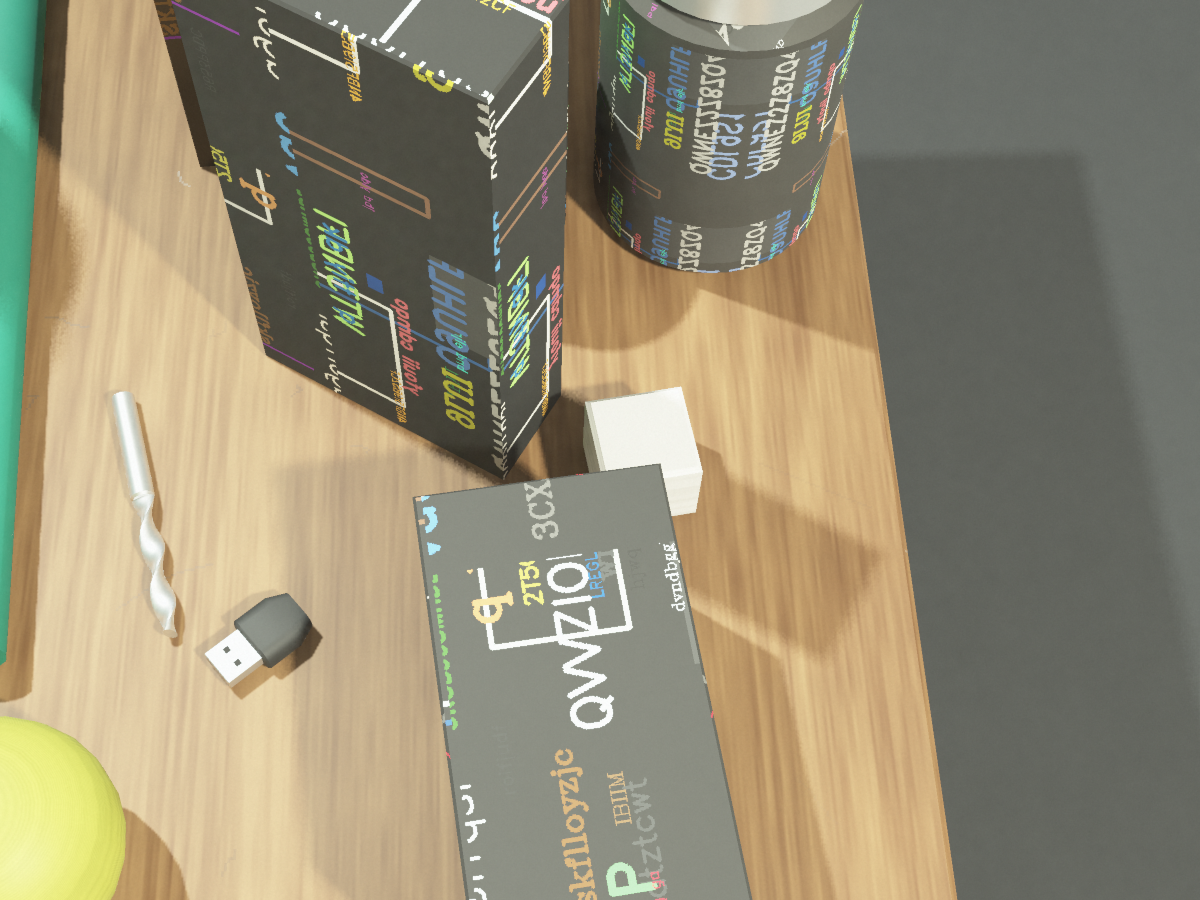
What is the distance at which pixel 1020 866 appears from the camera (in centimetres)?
113.3

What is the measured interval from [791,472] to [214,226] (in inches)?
8.28

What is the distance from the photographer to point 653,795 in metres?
0.413

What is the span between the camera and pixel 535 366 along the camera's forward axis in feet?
1.675

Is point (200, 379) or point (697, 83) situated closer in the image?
point (697, 83)

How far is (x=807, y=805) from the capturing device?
0.492 m

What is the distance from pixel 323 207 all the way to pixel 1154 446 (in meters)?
0.963

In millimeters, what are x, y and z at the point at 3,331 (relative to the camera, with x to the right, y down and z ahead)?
(-184, -37, 533)

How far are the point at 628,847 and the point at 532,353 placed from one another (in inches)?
6.14

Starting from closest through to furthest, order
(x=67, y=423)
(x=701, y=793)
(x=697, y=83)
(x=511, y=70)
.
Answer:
(x=511, y=70) < (x=701, y=793) < (x=697, y=83) < (x=67, y=423)

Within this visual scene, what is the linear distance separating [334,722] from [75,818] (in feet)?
0.287

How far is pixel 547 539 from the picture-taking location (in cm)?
44.5

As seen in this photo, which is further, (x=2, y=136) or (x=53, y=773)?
(x=2, y=136)

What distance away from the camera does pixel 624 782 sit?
0.415 metres

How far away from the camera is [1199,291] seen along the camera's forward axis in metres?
1.354

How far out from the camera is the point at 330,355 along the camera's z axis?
53.0 cm

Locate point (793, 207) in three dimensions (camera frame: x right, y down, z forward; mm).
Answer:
(62, -78, 555)

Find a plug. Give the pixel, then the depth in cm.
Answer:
[260, 638], 50.0 cm
